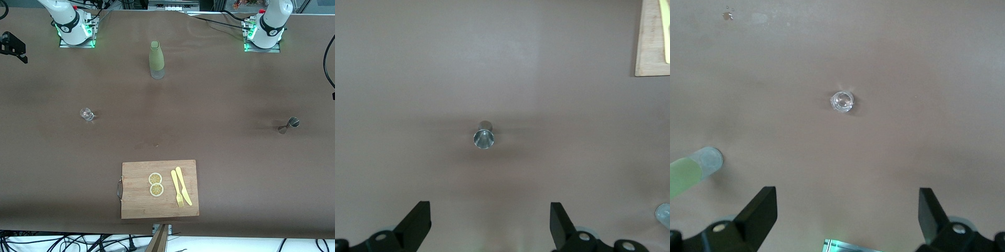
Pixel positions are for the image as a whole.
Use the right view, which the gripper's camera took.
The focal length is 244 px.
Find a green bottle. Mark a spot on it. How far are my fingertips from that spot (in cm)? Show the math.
Where the fingertips would meet: pixel (850, 193), depth ~ 16.4 cm
Green bottle: pixel (685, 173), depth ~ 54.1 cm
Forward = object depth - fingertip depth = 54.1 - 16.4 = 37.7 cm
Right of the fingertips ~ -39.4 cm
Down from the fingertips ~ 9.5 cm
Total distance = sqrt(forward**2 + right**2 + down**2) = sqrt(37.7**2 + (-39.4)**2 + 9.5**2) = 55.4 cm
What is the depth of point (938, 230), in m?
0.115
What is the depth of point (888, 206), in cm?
66.4
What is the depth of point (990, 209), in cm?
64.9
